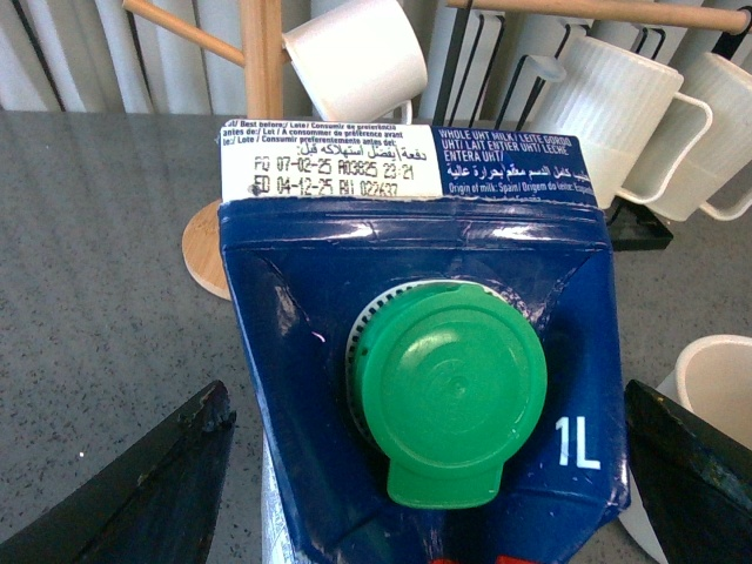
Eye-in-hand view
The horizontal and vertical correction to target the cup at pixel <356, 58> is 20mm left and 51mm up.
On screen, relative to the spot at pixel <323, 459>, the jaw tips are higher.
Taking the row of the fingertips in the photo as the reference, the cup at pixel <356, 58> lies above it.
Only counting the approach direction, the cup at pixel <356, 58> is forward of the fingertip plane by 212mm.
